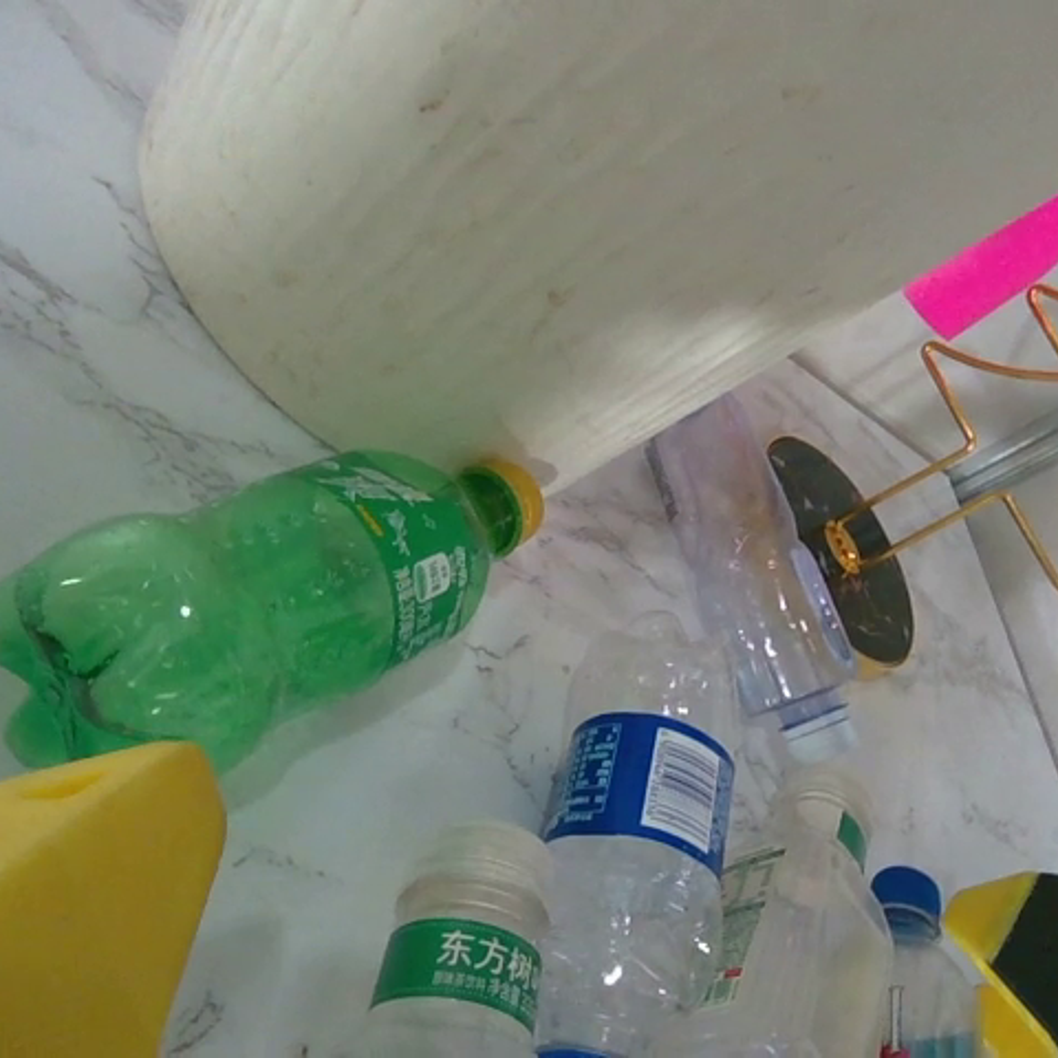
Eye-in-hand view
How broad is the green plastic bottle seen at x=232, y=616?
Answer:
roughly 5.4 cm
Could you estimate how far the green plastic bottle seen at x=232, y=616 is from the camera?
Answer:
Maybe 18.2 cm.
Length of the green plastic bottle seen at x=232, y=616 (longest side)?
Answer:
Looks like 14.1 cm.
